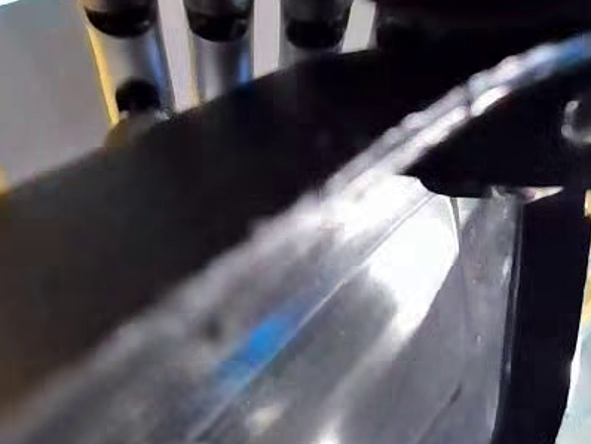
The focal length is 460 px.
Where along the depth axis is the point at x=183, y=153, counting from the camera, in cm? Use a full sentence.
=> From the viewpoint of this photo, the point at x=183, y=153 is 6.3 centimeters away.
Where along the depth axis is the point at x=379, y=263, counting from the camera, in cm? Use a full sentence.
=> From the viewpoint of this photo, the point at x=379, y=263 is 10.9 centimeters away.
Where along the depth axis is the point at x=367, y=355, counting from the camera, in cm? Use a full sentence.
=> From the viewpoint of this photo, the point at x=367, y=355 is 11.5 centimeters away.
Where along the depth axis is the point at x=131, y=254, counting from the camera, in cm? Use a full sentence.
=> From the viewpoint of this photo, the point at x=131, y=254 is 5.4 centimeters away.
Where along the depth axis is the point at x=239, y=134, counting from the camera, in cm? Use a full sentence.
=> From the viewpoint of this photo, the point at x=239, y=134 is 6.5 centimeters away.
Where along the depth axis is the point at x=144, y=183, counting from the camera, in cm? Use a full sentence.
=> From the viewpoint of this photo, the point at x=144, y=183 is 6.0 centimeters away.
